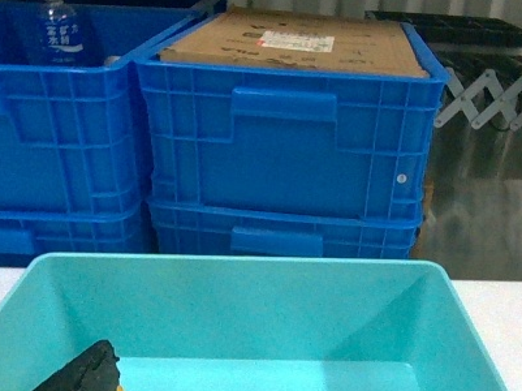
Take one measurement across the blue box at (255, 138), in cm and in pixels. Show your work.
Physical size ≈ 29.2 cm
Opposite edges: (153, 150), (432, 120)
Apparent size = sqrt((432 - 153)^2 + (150 - 120)^2) = 281 px
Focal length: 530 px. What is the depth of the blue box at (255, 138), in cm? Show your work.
Depth = focal length * physical size / apparent size = 530 * 29.2 / 281 = 55.1 cm
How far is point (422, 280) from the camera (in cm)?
40.9
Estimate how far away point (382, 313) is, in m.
0.42
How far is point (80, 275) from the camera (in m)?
0.40
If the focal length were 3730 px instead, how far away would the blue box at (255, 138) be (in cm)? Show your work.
Depth = focal length * physical size / apparent size = 3730 * 29.2 / 281 = 387.6 cm
